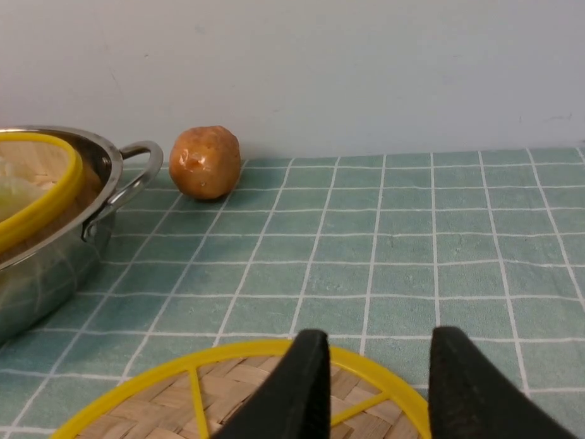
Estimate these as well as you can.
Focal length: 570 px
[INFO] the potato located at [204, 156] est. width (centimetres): 5.9
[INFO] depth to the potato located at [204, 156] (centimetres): 47.6
